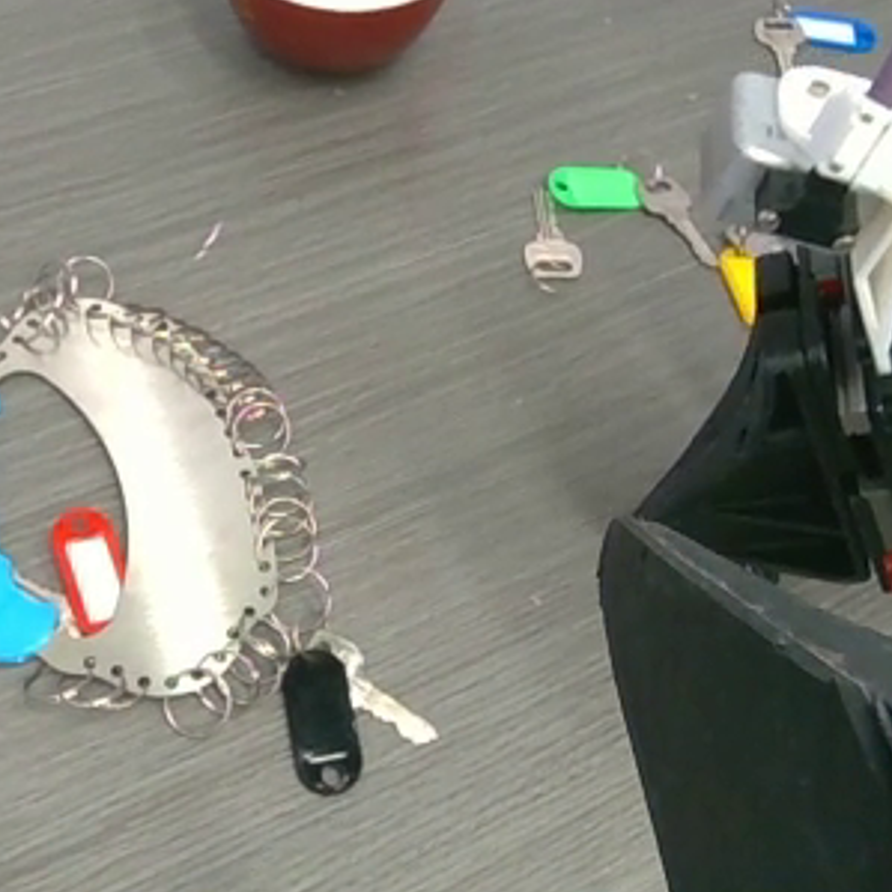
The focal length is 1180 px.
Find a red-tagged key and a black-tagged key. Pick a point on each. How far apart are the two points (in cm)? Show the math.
Red-tagged key: at (90, 559), depth ≈ 40.8 cm
Black-tagged key: at (317, 687), depth ≈ 39.0 cm
Gap across the image ≈ 8.8 cm
Depth gap = 40.8 - 39.0 = 1.8 cm
Distance = √(gap across the image² + depth gap²) = √(8.8² + 1.8²) = 9.0 cm
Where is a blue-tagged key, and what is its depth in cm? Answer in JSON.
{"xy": [833, 31], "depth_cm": 60.0}
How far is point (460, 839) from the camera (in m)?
0.37
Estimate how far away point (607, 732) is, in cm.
39.2
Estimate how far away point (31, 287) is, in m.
0.48
